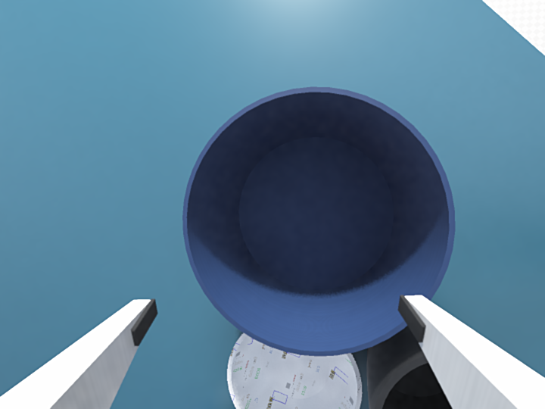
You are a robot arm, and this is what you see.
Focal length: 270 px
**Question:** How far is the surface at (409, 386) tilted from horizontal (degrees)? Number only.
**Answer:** 0

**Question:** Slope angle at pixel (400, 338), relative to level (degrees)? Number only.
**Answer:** 84

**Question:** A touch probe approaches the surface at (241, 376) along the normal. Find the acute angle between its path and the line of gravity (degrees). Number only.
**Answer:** 51

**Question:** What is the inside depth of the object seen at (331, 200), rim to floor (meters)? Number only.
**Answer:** 0.108

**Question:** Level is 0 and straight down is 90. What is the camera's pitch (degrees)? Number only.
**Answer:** 79

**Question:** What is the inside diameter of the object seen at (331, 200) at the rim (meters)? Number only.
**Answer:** 0.181

